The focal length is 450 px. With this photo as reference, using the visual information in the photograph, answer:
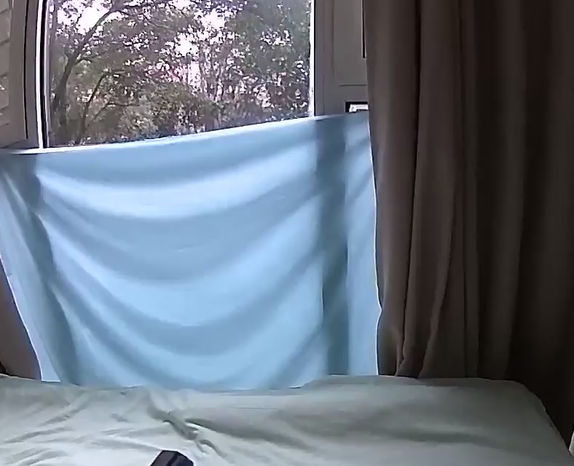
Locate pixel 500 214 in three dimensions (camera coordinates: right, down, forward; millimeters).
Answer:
(448, -53, 880)

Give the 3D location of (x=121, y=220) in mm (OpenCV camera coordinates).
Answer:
(-469, -53, 1212)

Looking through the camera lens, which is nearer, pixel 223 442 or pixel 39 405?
pixel 223 442

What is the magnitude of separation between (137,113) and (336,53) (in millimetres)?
553

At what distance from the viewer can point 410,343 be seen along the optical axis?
93.1 centimetres

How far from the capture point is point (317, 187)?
1120 millimetres

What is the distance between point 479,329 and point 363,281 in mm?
331

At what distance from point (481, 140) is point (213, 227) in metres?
0.689

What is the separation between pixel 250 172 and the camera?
3.722ft

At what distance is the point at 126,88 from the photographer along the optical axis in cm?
117.5

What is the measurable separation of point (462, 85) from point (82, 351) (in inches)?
51.67

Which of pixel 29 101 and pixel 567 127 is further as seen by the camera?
pixel 29 101

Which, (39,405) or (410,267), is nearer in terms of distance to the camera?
(410,267)

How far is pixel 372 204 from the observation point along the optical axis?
111.1 centimetres

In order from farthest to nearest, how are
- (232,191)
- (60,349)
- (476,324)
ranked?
(60,349) → (232,191) → (476,324)

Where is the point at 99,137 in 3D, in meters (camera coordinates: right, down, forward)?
(-0.551, -0.298, 1.213)

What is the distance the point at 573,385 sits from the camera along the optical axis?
86.7 cm

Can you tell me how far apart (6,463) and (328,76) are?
120.0cm

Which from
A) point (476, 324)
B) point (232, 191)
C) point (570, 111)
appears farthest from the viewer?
point (232, 191)

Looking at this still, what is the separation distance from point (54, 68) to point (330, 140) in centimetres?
89.4

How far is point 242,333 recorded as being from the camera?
48.65 inches

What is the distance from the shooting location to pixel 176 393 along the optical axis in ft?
3.235

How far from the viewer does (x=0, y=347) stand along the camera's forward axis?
47.13 inches
